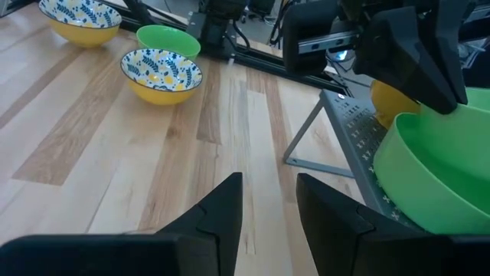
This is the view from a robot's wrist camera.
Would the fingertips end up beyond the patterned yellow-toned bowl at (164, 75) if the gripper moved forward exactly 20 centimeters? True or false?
false

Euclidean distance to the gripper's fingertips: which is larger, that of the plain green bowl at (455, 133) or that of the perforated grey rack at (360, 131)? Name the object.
perforated grey rack

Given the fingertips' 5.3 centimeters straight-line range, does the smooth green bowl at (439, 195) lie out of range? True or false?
true

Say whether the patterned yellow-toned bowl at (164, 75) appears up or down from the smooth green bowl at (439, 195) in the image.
up

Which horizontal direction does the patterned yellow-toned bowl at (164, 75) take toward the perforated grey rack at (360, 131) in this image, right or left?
right

